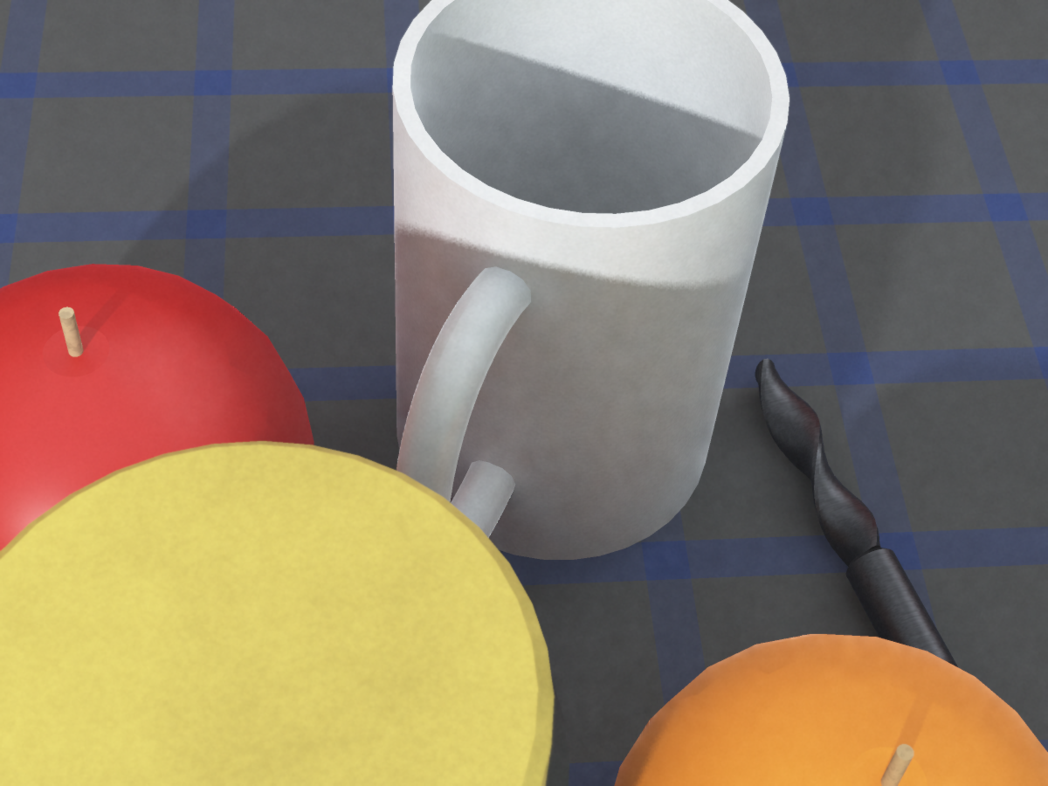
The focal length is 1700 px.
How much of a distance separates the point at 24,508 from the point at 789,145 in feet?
0.751

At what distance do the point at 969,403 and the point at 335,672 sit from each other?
0.741ft

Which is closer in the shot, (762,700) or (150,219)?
(762,700)

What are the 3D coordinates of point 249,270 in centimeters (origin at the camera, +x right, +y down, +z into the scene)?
(-6.4, -2.9, 39.8)

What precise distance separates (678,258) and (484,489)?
70 millimetres

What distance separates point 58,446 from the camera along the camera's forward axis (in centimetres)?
28.2

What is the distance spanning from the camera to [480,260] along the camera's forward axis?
0.287 metres

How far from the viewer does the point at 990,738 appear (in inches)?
10.17

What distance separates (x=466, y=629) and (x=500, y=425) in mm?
120

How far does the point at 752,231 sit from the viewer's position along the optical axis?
0.299 metres

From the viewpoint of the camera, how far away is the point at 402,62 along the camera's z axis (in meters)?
0.294

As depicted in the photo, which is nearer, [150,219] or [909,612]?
[909,612]

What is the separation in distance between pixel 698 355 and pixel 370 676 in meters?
0.132

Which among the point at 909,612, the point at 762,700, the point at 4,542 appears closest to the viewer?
the point at 762,700

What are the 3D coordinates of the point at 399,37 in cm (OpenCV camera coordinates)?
(-3.3, -9.4, 44.9)

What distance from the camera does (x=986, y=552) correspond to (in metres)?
0.361

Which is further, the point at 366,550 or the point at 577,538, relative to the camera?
the point at 577,538

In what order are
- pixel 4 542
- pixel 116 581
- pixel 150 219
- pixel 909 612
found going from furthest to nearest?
pixel 150 219 → pixel 909 612 → pixel 4 542 → pixel 116 581

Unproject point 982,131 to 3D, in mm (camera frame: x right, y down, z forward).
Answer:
(119, -68, 439)

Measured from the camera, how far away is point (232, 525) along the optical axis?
0.209m

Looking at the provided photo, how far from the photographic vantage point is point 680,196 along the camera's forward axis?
347 millimetres

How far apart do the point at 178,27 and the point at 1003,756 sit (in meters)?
0.293

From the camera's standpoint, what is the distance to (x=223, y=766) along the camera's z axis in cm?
19.0
